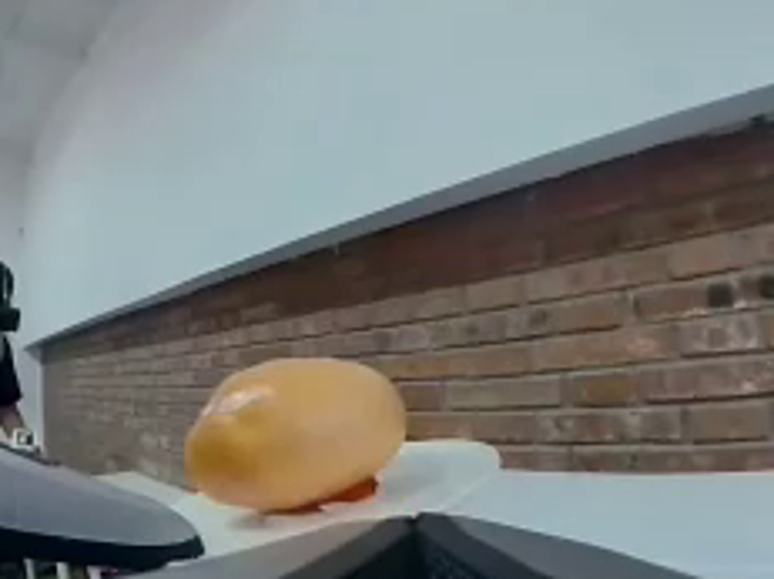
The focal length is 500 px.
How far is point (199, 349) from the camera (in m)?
1.557
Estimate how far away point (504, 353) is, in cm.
86.7
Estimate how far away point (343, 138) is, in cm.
97.4
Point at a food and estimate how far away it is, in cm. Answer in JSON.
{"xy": [296, 430], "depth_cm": 18.2}
